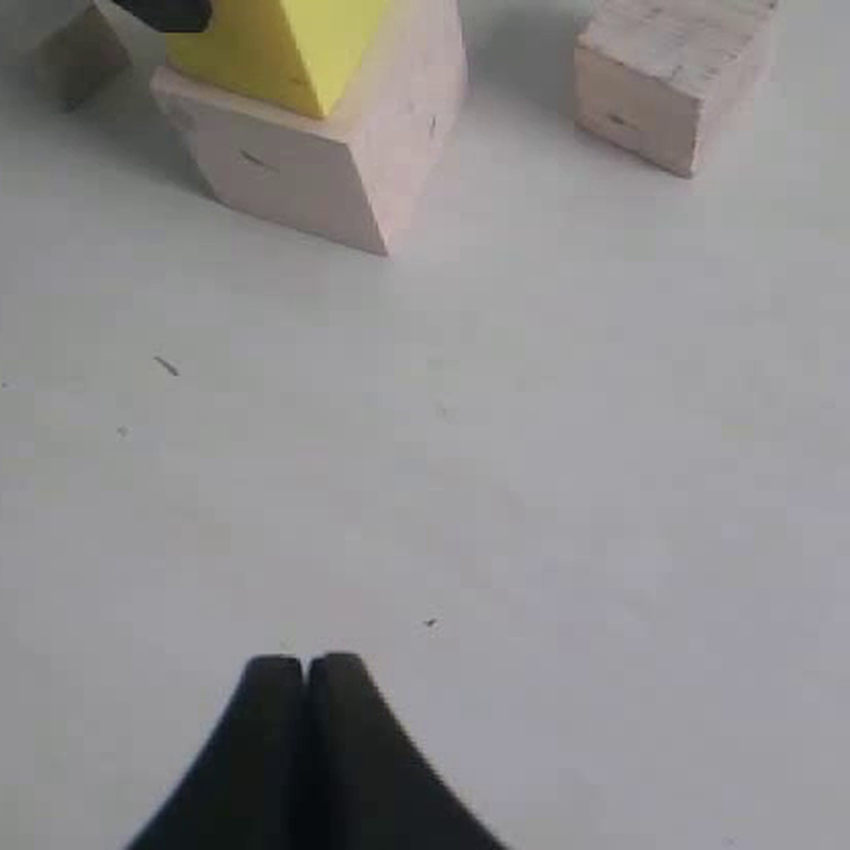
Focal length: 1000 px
How big is the gap between the gripper tips and the yellow cube at (285, 52)? Answer in a sentence.
From the fingertips, the distance to the yellow cube at (285, 52) comes to 24.3 cm.

can u tell if the small wood cube at (667, 70) is left or right of gripper
Answer in a sentence.
To grasp the small wood cube at (667, 70), the jaws have to slide right.

Estimate the left/right move needed to align the gripper with the pale wood block at (344, 174). Answer in a sentence.
Taken left-right from the claw, the pale wood block at (344, 174) is located 1.9 cm right.

In the wrist cam, what up/down offset separates the end effector's pointing axis from the small wood cube at (667, 70)? Answer in a sentence.
Looking through the wrist camera, the vertical separation between the gripper's forward line and the small wood cube at (667, 70) is 7.5 cm up.

how far ahead along the gripper direction is the small wood cube at (667, 70)
Answer in a sentence.
Counting only the direction the gripper points, the small wood cube at (667, 70) is ahead of the jaw tips by 25.6 cm.

How far is the pale wood block at (344, 174) from me, looking through this camera? Answer in a sentence.
The pale wood block at (344, 174) has a depth from the camera of 35.0 cm.

